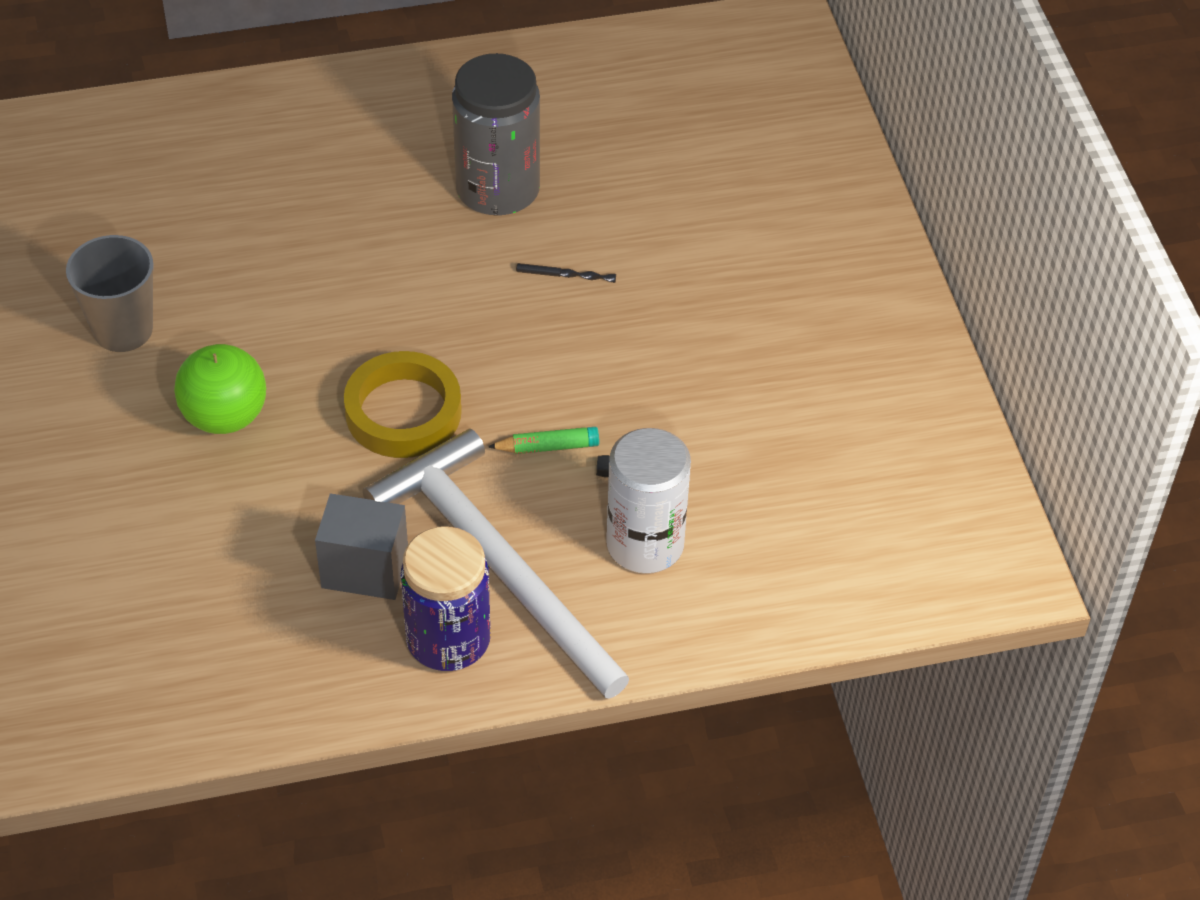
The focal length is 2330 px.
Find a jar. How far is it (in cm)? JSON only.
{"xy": [446, 598], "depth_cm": 181.7}
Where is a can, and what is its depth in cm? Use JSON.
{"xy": [647, 500], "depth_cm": 187.9}
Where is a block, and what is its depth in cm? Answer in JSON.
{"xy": [361, 546], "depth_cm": 189.2}
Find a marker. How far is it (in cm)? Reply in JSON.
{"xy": [549, 440], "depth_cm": 203.0}
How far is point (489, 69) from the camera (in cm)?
213.5
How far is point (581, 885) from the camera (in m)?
2.745
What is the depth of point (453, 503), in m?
1.975
